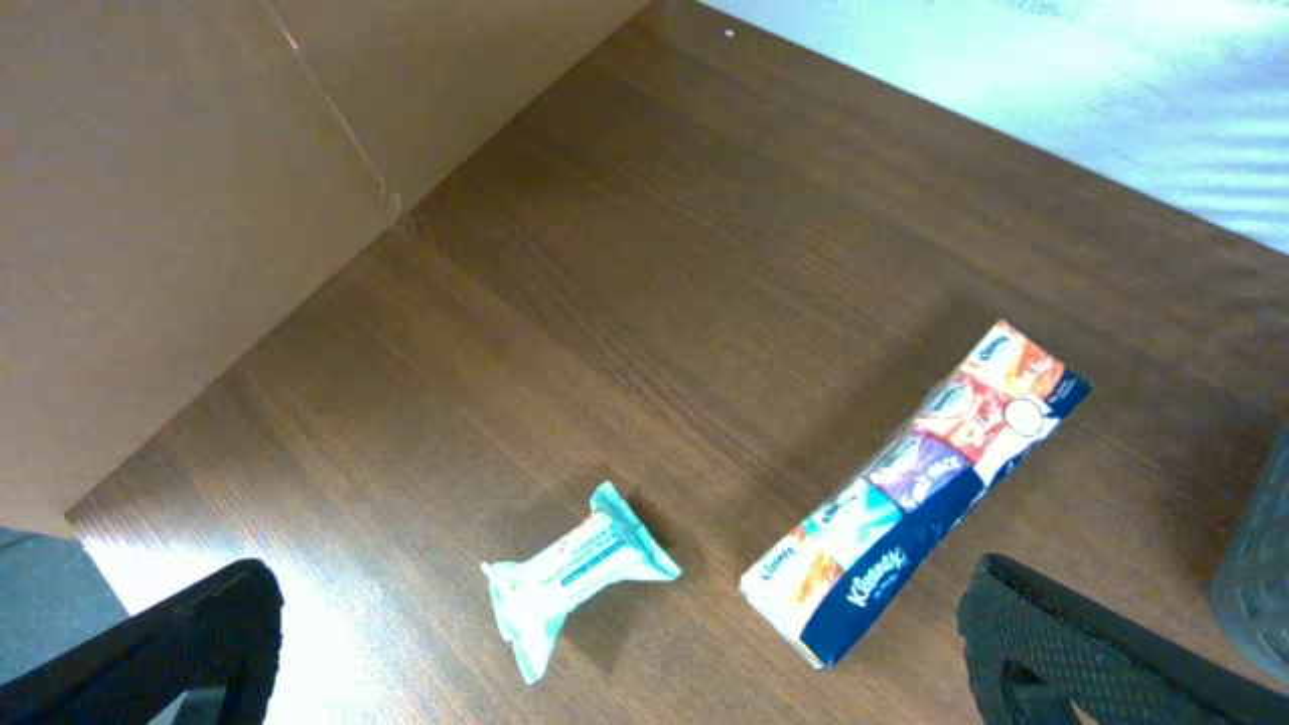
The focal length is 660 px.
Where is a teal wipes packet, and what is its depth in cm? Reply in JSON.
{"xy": [607, 552], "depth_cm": 43.7}
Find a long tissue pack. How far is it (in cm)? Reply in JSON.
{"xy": [830, 574], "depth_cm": 40.3}
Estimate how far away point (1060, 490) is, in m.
0.465
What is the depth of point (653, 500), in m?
0.497
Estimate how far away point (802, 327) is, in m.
0.548
